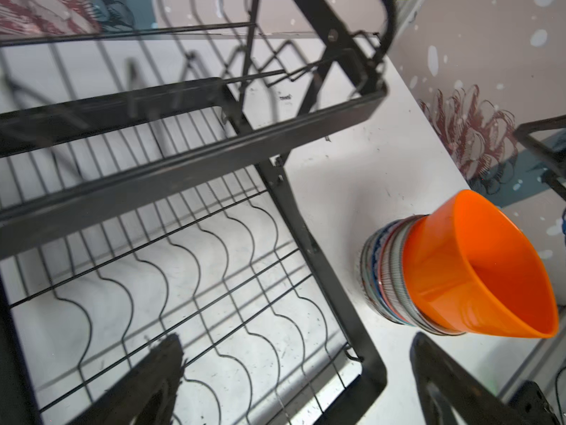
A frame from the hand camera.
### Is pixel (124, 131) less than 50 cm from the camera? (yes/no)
Yes.

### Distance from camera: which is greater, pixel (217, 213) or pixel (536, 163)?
Pixel (536, 163).

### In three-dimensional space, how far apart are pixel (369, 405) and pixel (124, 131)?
42.5 cm.

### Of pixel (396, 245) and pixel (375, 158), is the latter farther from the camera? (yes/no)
Yes.

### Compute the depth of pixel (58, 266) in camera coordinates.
25.1 cm.

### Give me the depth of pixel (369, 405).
26.4 cm.

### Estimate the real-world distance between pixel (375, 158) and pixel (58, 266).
47.6 cm.

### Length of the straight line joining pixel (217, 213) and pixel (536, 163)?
60.9 cm.

